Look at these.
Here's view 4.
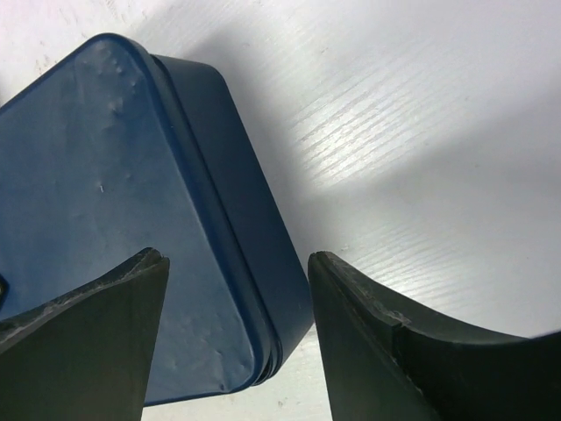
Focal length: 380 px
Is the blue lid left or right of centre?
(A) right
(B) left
(B)
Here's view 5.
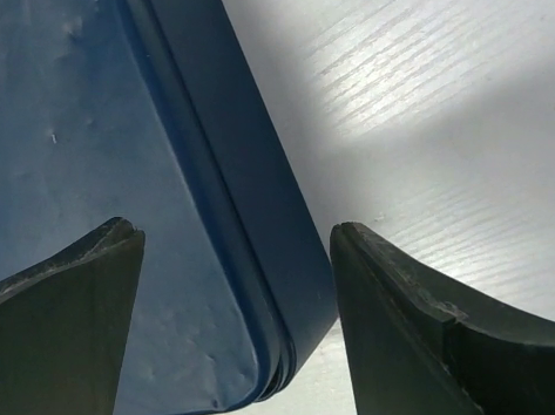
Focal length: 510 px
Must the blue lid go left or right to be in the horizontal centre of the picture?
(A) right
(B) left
(A)
